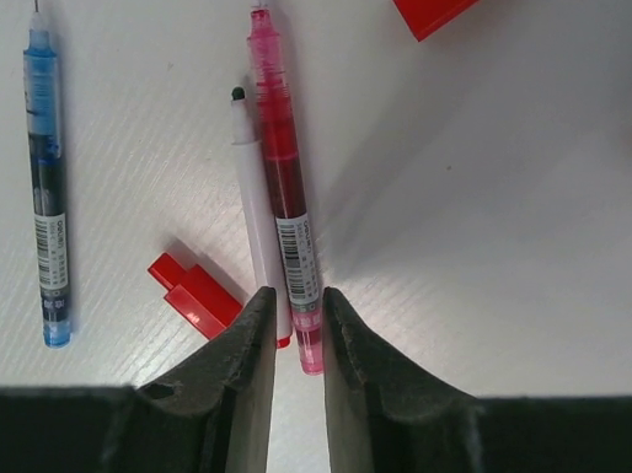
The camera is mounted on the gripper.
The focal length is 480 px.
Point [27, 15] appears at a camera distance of 13.9 cm.
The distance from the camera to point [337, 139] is 13.9 cm.
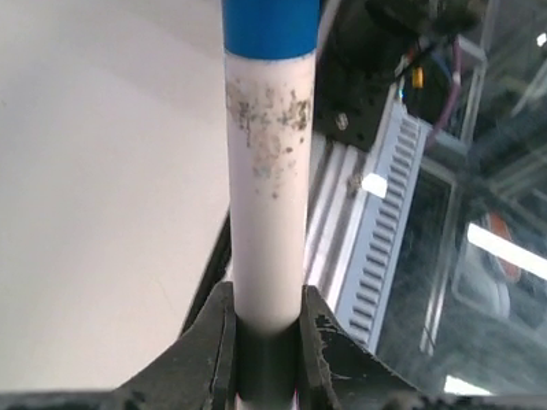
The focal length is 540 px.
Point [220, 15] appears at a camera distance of 47.3 cm.
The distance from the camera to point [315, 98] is 46.6 cm.
